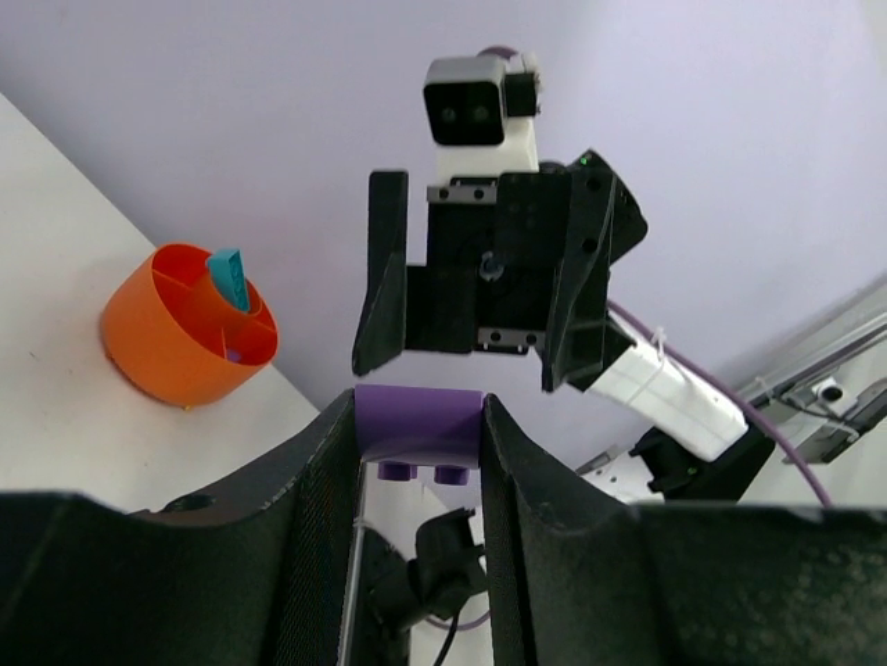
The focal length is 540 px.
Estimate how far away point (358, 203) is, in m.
0.699
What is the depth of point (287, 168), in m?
0.675
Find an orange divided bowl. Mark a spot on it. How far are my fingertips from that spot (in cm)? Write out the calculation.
Where the fingertips would meet: pixel (419, 401), depth: about 14.9 cm
Orange divided bowl: pixel (173, 336), depth: about 46.7 cm
Forward = object depth - fingertip depth = 46.7 - 14.9 = 31.8 cm
Right of the fingertips: about -22.6 cm
Down from the fingertips: about -1.8 cm
Total distance = sqrt(forward^2 + right^2 + down^2) = sqrt(31.8^2 + (-22.6)^2 + (-1.8)^2) = 39.1 cm
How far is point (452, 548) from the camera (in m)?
0.559
